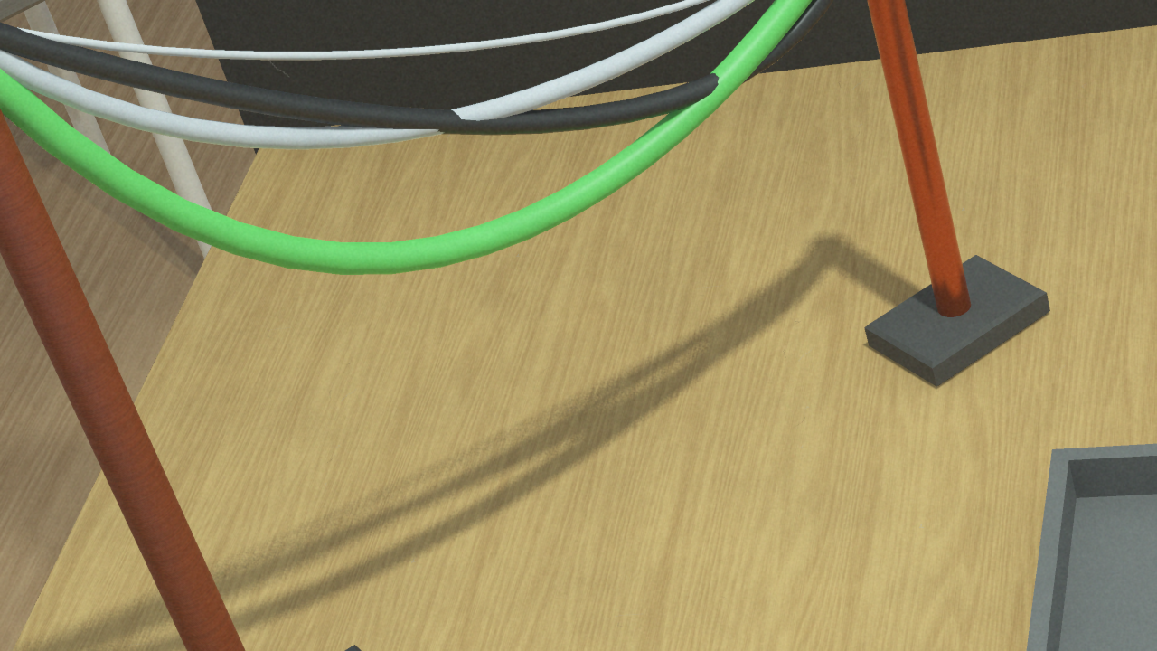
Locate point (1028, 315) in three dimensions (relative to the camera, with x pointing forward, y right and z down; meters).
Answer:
(1.270, 0.212, -0.005)

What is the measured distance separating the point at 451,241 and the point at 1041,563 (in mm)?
275

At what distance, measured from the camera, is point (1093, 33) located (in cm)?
146.6

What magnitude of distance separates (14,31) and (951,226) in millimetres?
475

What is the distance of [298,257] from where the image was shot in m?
1.055

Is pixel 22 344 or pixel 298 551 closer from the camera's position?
pixel 298 551

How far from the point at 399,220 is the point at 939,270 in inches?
14.25

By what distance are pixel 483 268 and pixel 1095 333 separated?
0.343m

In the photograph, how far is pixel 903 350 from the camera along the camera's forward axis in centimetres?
126.4

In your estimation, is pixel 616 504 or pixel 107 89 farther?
pixel 107 89

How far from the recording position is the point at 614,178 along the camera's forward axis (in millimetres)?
1127

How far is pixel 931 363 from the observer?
4.096 feet

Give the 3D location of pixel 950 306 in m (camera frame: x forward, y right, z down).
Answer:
(1.267, 0.175, -0.009)

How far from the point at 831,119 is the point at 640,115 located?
1.180 feet

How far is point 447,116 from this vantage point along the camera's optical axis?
1.072 m

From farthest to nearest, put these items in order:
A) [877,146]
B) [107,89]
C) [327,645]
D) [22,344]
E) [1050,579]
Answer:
1. [107,89]
2. [22,344]
3. [877,146]
4. [327,645]
5. [1050,579]

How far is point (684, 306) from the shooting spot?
1.360 meters

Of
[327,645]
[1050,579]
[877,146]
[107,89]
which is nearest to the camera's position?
[1050,579]

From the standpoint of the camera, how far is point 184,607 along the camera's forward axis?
3.559 ft

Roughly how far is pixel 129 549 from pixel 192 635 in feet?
0.767

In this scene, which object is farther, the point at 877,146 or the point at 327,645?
the point at 877,146

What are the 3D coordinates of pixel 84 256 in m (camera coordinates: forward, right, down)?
(3.189, -0.584, -0.082)

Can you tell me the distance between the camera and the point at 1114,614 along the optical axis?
3.621 ft
